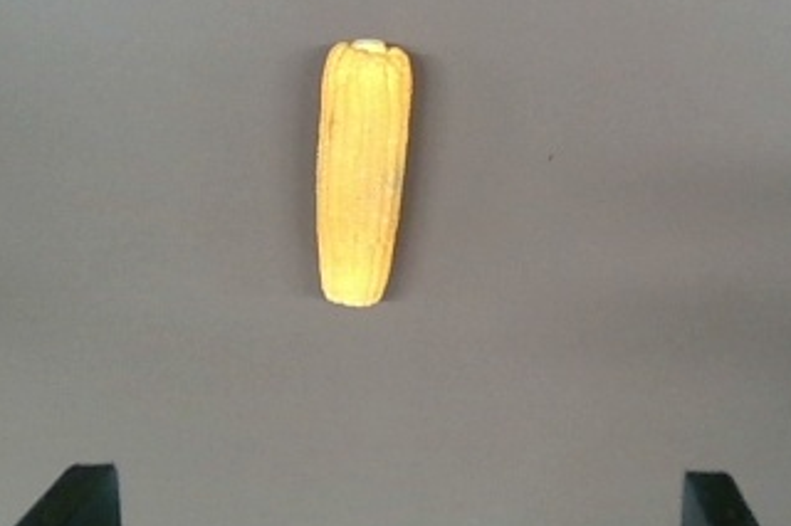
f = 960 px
Query: To center the gripper's aim on the yellow corn cob, which vertical direction in the camera picture?
Result: Up.
Query: How far laterally do the gripper fingers have to travel to be aligned with the yellow corn cob?
Result: 4.5cm left.
Query: depth of the yellow corn cob
Result: 52.6cm.
